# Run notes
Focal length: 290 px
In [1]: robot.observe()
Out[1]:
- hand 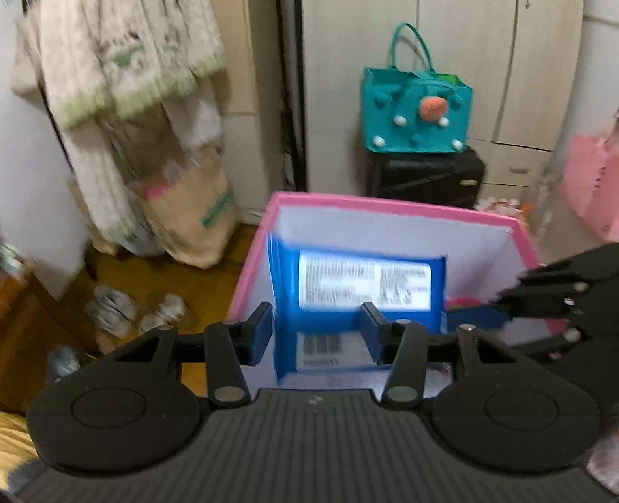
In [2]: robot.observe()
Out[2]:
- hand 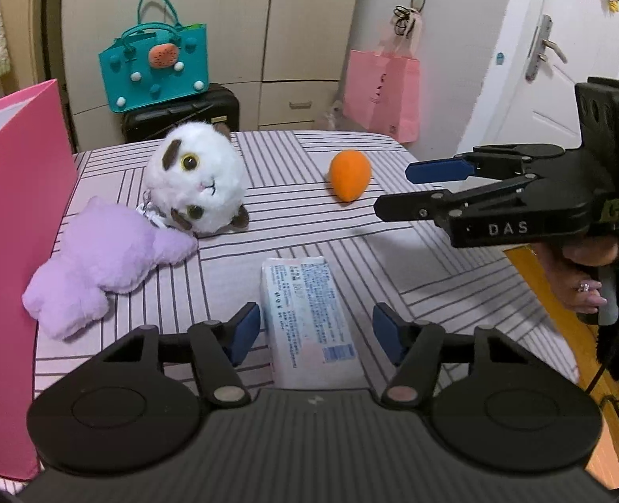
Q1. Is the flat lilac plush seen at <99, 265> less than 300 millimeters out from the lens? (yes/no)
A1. yes

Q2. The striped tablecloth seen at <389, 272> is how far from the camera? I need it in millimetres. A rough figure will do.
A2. about 210 millimeters

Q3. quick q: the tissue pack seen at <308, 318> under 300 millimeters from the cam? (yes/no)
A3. yes

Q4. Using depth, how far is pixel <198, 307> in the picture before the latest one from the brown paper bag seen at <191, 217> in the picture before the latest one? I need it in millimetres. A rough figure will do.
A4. about 357 millimeters

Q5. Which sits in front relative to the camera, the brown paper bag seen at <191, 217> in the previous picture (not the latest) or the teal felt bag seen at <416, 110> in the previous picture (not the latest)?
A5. the teal felt bag

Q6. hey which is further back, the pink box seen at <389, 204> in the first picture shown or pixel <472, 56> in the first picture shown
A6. pixel <472, 56> in the first picture shown

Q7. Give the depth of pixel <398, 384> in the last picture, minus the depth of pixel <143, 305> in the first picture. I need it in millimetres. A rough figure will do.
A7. -960 millimeters

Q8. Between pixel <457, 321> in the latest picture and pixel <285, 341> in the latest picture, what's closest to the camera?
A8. pixel <285, 341> in the latest picture

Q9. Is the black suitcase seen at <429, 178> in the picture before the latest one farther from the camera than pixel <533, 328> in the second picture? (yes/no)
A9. yes

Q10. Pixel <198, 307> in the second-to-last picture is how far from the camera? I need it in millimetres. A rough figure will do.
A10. about 1035 millimeters

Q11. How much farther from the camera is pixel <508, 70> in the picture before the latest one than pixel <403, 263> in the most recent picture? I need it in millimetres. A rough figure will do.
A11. 445 millimeters

